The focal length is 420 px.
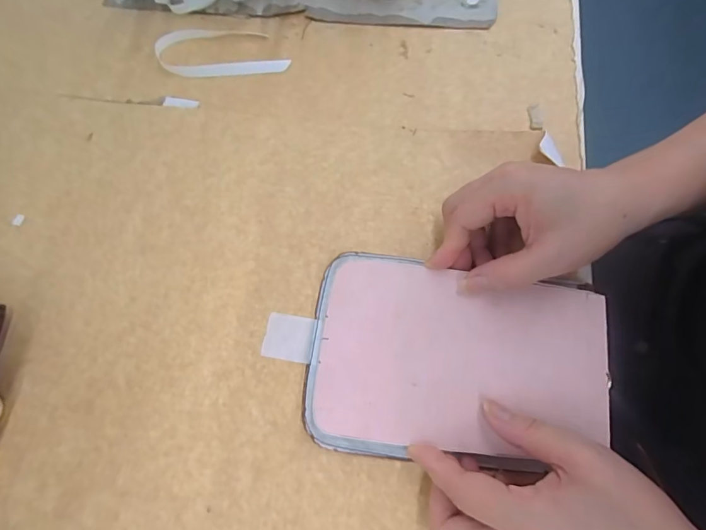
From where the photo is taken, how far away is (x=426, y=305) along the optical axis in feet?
0.929

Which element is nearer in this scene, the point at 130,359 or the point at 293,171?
the point at 130,359

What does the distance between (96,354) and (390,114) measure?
285mm

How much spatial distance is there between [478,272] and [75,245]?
0.966 ft

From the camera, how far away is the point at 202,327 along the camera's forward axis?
296mm

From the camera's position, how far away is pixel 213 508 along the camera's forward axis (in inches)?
10.28

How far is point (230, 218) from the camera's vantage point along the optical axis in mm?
323

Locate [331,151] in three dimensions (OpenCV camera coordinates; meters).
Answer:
(-0.018, -0.091, 0.342)

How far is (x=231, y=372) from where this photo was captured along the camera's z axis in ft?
0.940

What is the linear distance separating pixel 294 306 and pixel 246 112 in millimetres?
171

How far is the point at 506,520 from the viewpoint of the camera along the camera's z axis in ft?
0.668

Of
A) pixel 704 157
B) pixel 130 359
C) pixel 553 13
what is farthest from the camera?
pixel 553 13

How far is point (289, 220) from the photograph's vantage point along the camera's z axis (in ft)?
1.063

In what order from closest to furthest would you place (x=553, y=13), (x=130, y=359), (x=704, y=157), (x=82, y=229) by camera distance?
(x=704, y=157) → (x=130, y=359) → (x=82, y=229) → (x=553, y=13)

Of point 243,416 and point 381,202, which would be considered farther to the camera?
point 381,202

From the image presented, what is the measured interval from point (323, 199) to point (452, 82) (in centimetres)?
15.0

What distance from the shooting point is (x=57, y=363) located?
292 mm

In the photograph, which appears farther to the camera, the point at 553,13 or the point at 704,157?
the point at 553,13

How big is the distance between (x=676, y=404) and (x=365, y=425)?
8.88 inches

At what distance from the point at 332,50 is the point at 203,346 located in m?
0.272

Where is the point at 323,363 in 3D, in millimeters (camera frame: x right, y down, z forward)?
(-19, 64, 275)

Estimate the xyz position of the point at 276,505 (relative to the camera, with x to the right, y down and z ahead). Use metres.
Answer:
(-0.047, 0.148, 0.261)

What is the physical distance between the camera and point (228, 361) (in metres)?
0.289
